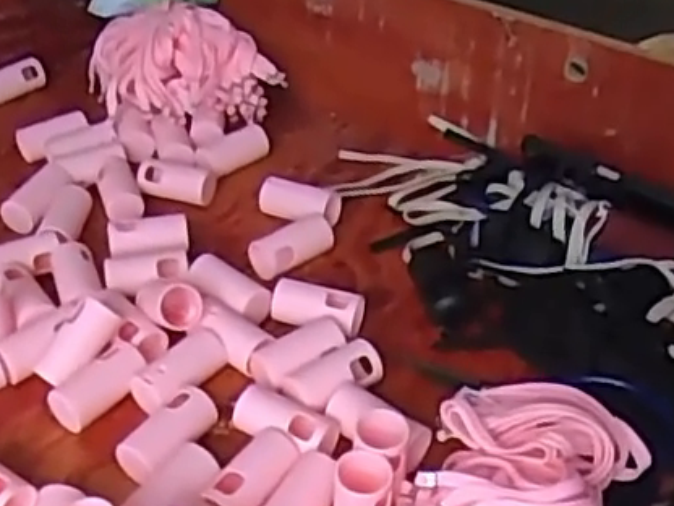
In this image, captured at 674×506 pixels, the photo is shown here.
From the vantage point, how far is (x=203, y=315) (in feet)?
2.12

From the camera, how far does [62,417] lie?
59.1 cm

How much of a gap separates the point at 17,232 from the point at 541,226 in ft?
1.40

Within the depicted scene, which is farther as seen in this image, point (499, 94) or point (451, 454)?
point (499, 94)

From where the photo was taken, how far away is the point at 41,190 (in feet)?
2.49

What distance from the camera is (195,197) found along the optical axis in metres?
0.79

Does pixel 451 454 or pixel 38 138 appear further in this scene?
pixel 38 138

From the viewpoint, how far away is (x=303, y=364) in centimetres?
62.4

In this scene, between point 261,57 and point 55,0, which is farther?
point 55,0

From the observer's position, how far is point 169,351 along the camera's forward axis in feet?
2.08

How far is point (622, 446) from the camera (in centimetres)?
56.5

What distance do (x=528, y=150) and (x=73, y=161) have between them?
1.268 feet

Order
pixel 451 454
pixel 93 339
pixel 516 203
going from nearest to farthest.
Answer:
1. pixel 451 454
2. pixel 93 339
3. pixel 516 203

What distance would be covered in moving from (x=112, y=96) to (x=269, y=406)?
401 millimetres

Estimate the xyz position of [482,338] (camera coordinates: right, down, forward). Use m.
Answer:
(0.102, 0.060, 0.660)

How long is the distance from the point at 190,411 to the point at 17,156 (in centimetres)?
38.8

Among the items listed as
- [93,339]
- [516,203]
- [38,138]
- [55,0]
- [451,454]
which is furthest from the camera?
[55,0]

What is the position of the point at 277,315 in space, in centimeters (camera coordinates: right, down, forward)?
(-4.3, 4.5, 67.0)

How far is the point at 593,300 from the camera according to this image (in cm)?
67.0

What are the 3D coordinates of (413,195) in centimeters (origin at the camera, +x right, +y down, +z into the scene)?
(6.5, -4.8, 78.8)

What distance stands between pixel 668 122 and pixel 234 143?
36.2 centimetres

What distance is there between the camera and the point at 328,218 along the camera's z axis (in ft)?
2.44

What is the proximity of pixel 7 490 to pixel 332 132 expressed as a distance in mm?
496
